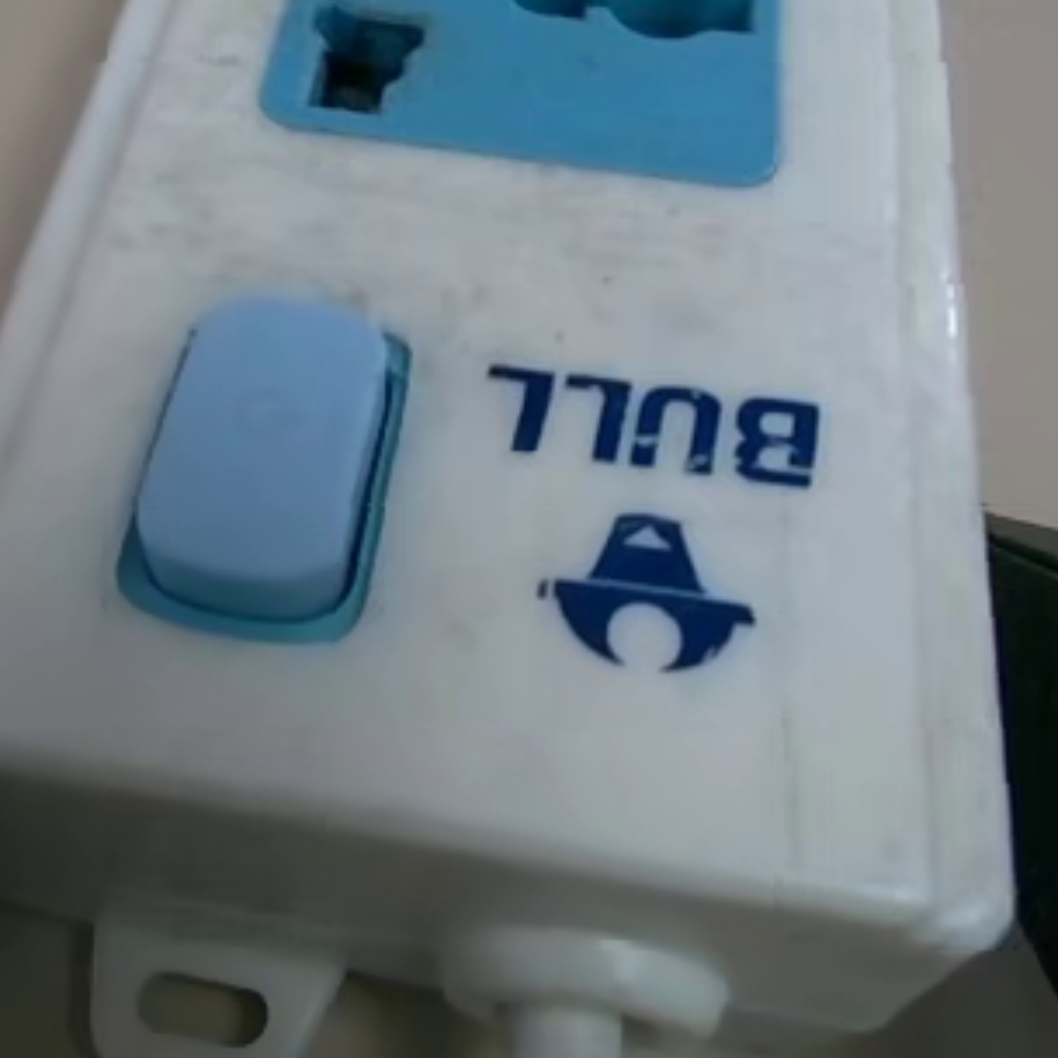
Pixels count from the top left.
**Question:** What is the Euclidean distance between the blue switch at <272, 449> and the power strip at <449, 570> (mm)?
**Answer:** Around 11 mm.

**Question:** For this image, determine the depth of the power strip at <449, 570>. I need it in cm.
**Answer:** Approximately 7.3 cm.

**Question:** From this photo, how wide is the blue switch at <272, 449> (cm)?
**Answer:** Looks like 1.3 cm.

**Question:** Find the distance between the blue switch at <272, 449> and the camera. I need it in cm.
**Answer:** 7.4 cm, roughly.

